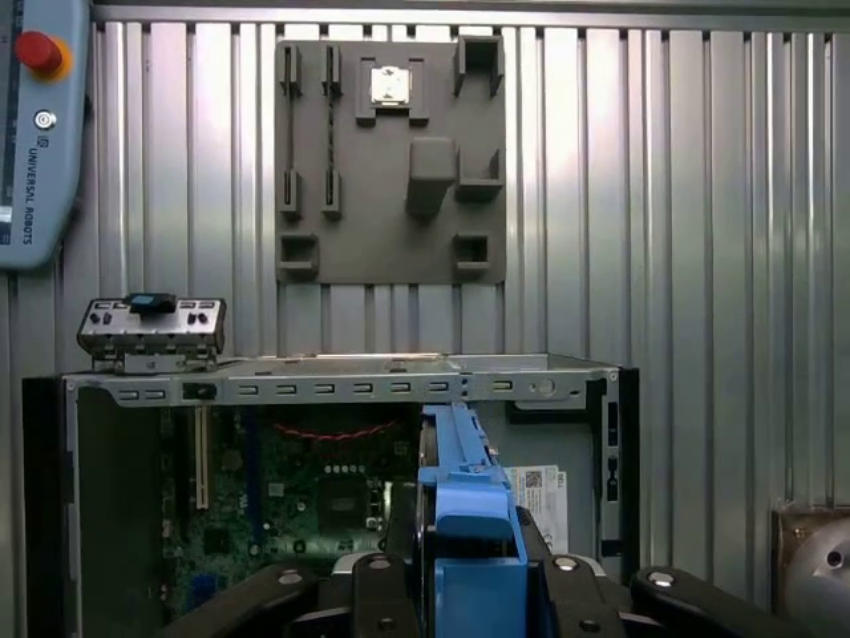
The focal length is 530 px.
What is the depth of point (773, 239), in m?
0.487
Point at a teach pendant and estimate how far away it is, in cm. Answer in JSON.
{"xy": [40, 133], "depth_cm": 42.8}
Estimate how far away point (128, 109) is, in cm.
46.3
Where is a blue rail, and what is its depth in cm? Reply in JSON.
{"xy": [465, 520], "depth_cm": 12.1}
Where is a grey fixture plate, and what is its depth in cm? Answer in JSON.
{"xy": [388, 160], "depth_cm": 46.7}
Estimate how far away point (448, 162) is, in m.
0.333
